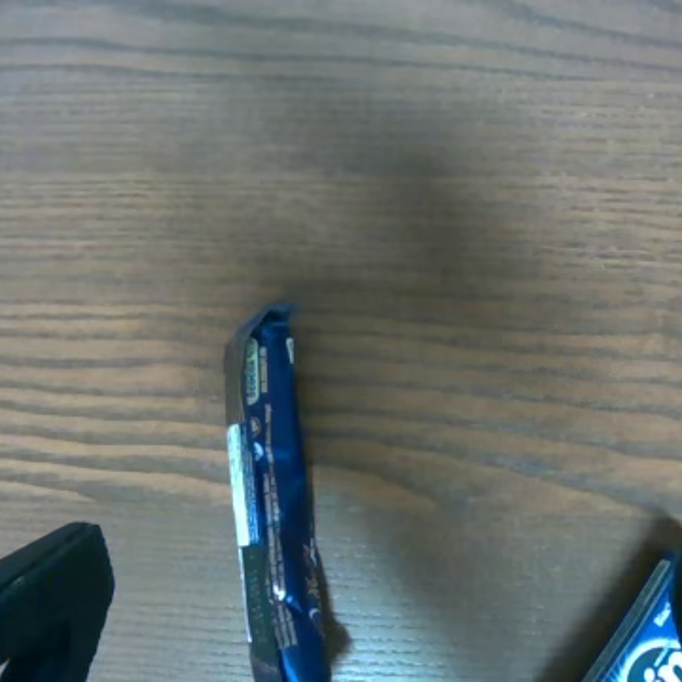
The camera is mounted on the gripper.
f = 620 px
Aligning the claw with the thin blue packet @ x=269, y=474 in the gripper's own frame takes 3.9 cm to the left and 6.3 cm down.
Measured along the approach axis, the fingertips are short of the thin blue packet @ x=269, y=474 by 10.1 cm.
